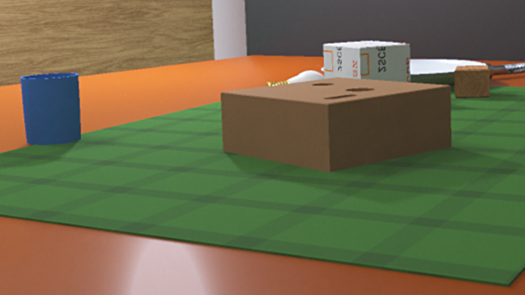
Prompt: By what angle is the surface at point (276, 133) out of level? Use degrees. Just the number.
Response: 90

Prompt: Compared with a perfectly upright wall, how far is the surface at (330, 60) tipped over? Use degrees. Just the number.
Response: 0

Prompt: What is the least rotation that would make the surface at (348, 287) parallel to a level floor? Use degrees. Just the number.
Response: 0

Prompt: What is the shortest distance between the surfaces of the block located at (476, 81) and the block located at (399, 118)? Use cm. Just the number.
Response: 17.6

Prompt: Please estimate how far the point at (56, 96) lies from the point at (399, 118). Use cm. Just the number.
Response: 22.4

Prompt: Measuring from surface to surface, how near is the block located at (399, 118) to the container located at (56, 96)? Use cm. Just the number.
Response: 11.3

